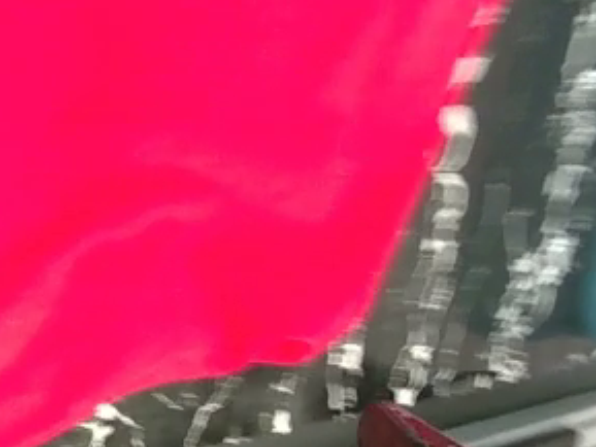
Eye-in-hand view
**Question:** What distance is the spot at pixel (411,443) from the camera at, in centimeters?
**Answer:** 12.2 centimeters

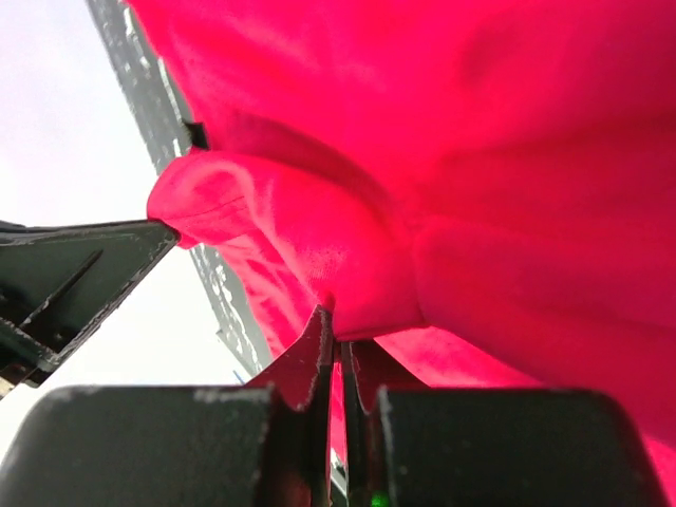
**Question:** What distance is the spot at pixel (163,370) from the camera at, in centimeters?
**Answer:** 61.7 centimeters

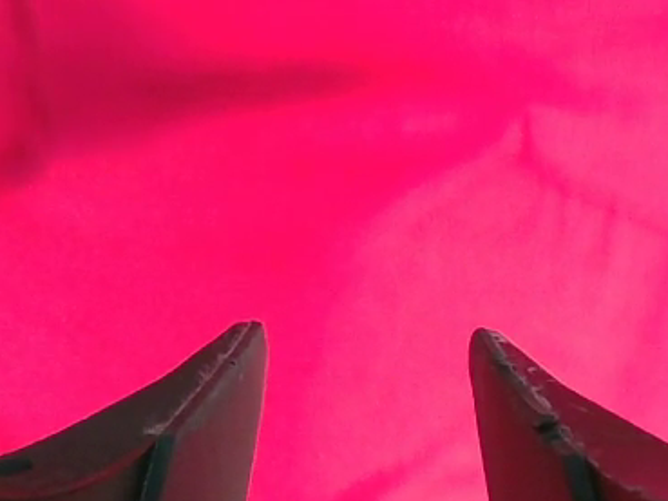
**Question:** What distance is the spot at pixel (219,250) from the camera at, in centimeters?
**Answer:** 23.9 centimeters

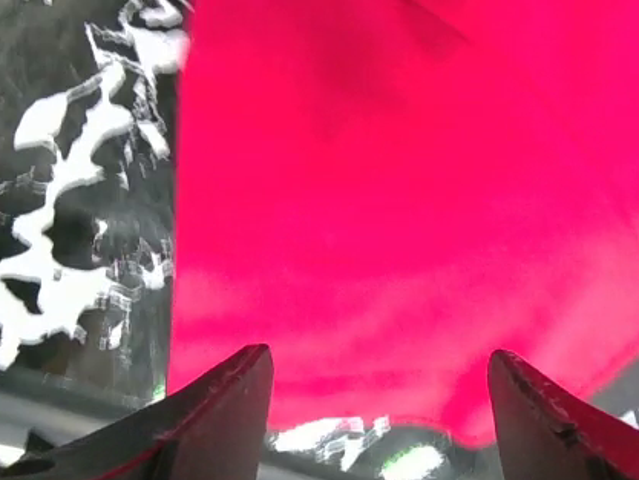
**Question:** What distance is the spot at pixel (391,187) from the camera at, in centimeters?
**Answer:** 16.2 centimeters

